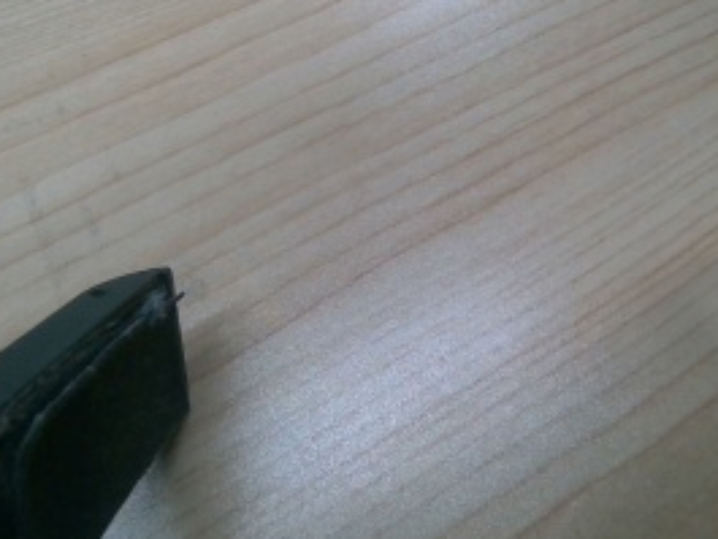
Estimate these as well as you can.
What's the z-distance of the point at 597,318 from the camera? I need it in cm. 10.4 centimeters.
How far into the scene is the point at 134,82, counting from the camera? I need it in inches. 5.4 inches.
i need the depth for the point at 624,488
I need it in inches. 3.6 inches.
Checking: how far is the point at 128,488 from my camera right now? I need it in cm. 7.7 centimeters.
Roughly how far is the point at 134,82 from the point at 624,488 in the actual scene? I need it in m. 0.129 meters.
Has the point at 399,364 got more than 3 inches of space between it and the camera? Yep.
